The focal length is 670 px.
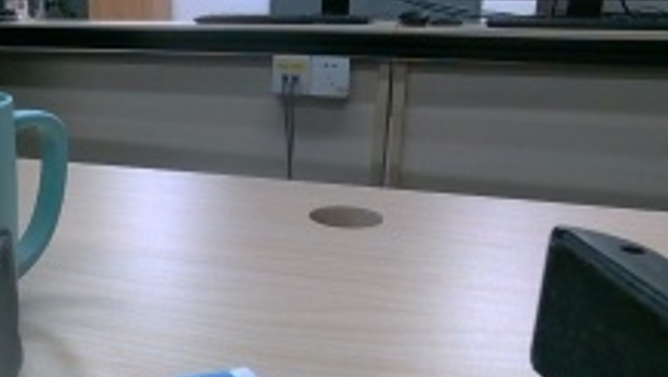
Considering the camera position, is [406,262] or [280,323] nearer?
[280,323]

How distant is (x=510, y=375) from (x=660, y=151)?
133.4cm

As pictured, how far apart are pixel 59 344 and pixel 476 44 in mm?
1023

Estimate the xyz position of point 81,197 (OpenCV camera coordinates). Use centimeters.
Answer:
(-18.8, 0.6, 47.4)

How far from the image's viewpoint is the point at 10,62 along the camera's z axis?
5.233ft

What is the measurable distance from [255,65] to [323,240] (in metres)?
1.15

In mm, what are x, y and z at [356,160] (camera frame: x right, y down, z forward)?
(46, -62, 1552)

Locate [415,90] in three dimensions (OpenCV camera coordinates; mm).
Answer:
(168, -211, 1503)

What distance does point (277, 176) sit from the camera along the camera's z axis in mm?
1574

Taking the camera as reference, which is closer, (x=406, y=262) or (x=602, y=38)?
(x=406, y=262)

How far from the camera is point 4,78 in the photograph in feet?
5.29

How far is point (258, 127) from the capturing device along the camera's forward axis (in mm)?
1548

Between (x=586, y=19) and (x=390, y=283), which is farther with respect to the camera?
(x=586, y=19)

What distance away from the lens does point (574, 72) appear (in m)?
1.45

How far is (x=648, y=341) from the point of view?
7.1 cm

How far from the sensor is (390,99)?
150.6 cm

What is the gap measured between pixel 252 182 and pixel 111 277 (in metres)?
0.21

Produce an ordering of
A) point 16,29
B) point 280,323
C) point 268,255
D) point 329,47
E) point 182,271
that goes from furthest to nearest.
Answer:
point 16,29, point 329,47, point 268,255, point 182,271, point 280,323

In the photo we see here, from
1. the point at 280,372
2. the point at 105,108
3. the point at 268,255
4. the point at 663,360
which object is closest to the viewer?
the point at 663,360

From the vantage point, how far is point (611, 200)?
1506 mm

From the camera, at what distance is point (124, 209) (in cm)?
45.2

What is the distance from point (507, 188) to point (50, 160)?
133.4cm

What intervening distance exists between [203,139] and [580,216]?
119.0cm
